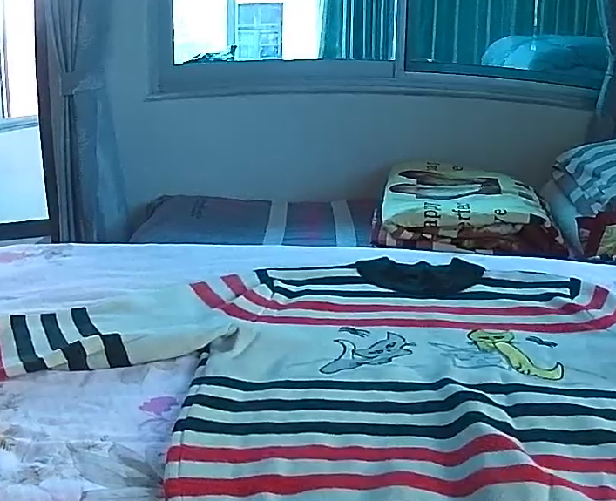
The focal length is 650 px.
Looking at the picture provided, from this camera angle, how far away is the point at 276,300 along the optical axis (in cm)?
70.3

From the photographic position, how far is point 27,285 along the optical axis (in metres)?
0.76

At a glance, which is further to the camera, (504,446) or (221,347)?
(221,347)

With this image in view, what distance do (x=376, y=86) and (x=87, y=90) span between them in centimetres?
96.0

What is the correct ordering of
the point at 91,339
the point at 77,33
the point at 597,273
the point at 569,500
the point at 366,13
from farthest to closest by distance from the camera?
the point at 366,13
the point at 77,33
the point at 597,273
the point at 91,339
the point at 569,500

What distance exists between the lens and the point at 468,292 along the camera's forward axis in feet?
2.41

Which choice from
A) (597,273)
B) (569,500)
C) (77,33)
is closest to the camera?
(569,500)

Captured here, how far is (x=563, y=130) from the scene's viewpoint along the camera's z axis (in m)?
2.16

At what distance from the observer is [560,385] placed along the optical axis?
0.53 metres

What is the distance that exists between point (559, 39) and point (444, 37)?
2.082 ft

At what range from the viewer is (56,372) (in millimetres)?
551

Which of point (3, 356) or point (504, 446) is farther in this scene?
point (3, 356)

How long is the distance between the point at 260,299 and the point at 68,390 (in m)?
0.24

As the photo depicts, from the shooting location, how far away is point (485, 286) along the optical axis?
29.47 inches

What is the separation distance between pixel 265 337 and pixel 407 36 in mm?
1836

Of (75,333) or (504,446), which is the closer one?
(504,446)

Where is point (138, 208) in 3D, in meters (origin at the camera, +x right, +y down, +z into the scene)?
(-0.595, -0.163, 2.243)

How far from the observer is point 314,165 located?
87.64 inches

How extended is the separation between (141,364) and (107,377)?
0.03m

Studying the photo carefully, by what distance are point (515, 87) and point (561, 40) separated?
0.55 m

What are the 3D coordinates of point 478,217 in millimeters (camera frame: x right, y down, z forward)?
(427, -93, 1610)

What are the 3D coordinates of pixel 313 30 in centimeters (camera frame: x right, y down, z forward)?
(1.1, -118.6, 333.3)

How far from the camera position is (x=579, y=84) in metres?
2.21
